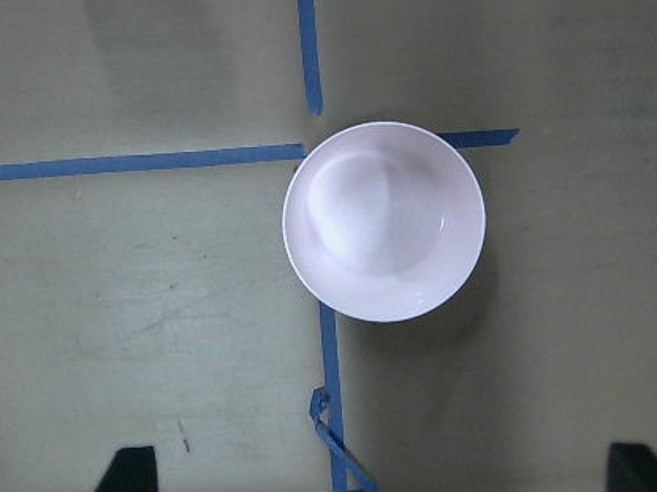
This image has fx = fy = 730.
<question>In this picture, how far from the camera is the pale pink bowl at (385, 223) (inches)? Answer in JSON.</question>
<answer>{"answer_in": 18.6}</answer>
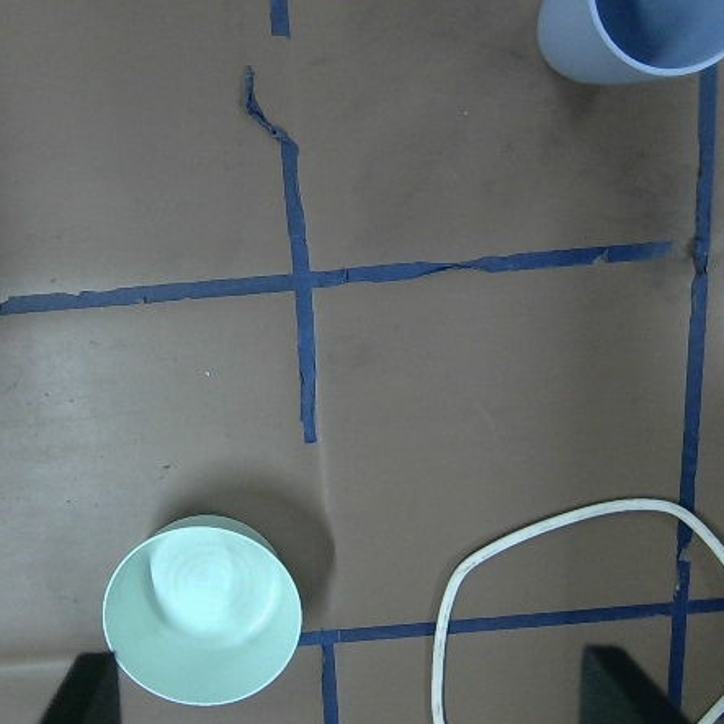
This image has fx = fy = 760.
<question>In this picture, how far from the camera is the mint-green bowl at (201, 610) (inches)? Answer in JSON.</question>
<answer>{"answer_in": 19.5}</answer>
